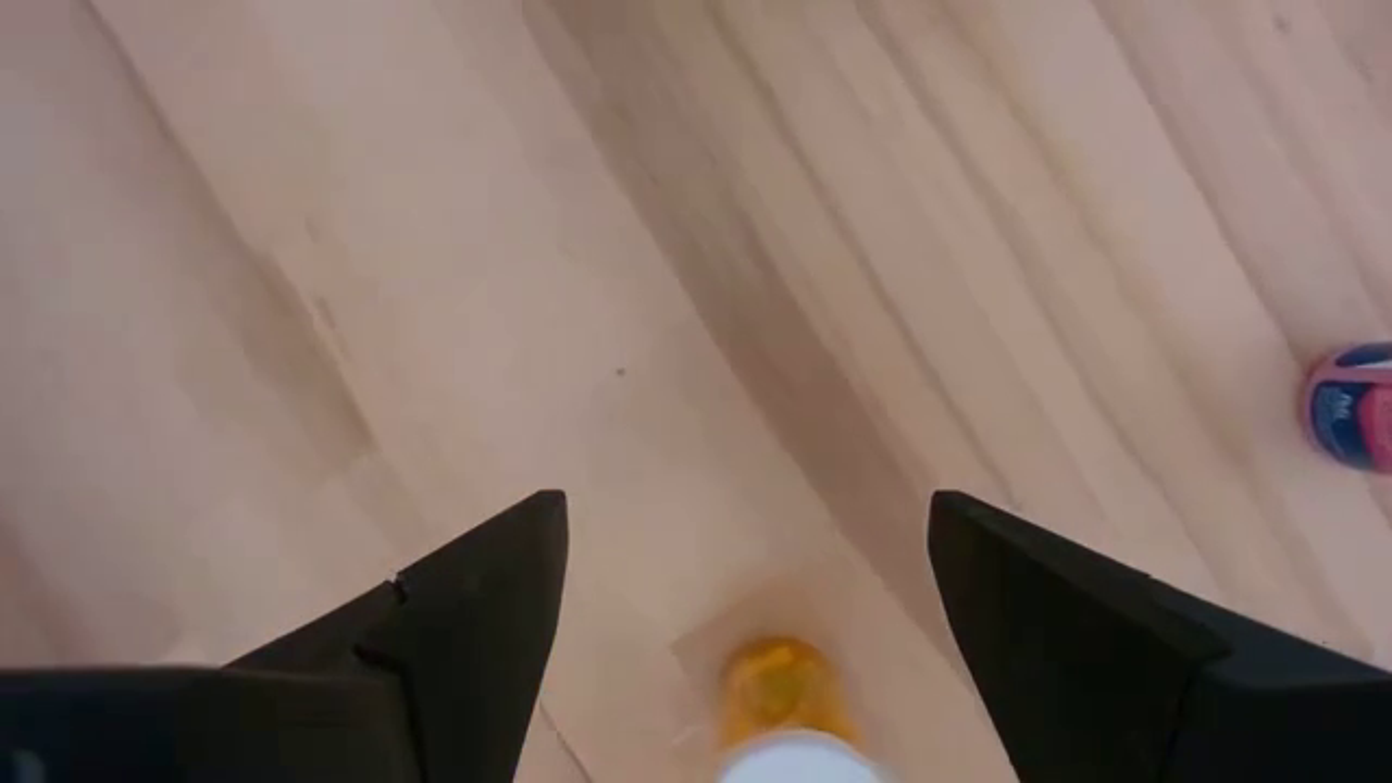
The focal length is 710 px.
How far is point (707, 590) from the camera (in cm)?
22.7
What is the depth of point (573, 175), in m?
0.220
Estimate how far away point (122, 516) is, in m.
0.237
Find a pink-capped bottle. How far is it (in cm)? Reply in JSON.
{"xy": [1347, 403], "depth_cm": 19.5}
